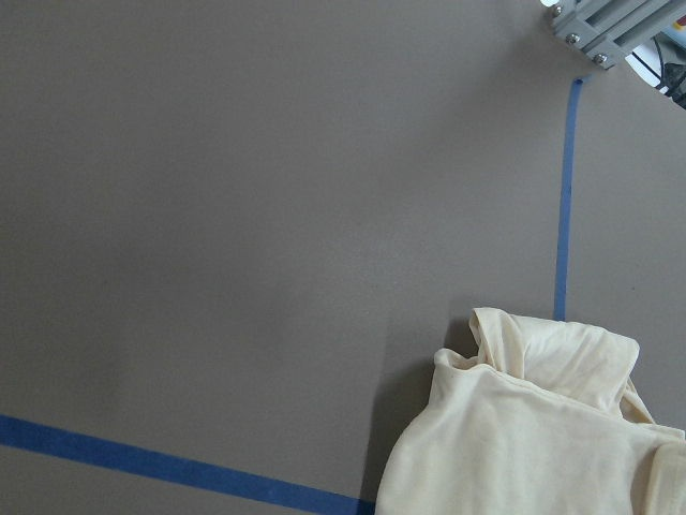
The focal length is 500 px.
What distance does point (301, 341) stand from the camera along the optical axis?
9.66 inches

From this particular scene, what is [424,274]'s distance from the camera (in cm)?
29.0

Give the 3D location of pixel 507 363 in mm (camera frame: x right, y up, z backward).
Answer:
(91, -57, -277)

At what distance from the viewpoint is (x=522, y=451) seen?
0.877ft

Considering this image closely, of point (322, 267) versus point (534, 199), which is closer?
point (322, 267)

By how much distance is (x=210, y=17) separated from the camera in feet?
0.893

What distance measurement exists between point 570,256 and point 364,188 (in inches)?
6.44

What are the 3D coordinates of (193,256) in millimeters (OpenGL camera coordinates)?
(-70, 2, -234)

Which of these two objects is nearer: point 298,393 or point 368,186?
point 298,393

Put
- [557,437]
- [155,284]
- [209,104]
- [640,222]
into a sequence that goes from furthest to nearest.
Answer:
1. [640,222]
2. [557,437]
3. [209,104]
4. [155,284]

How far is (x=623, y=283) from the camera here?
36.8 cm

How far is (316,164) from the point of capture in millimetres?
278

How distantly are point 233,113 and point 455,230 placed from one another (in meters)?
0.148

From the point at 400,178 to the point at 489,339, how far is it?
10.7 cm

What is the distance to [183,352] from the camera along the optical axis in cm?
22.0

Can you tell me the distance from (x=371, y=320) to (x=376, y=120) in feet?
0.405

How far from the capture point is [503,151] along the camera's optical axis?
347 mm

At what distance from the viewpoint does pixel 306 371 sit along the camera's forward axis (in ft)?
0.794

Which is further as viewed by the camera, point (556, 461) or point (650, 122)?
point (650, 122)

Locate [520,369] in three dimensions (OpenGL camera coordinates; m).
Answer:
(0.097, -0.060, -0.274)

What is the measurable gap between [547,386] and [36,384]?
0.856 ft

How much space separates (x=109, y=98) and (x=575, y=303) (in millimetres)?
307

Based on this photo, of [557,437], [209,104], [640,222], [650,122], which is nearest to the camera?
[209,104]
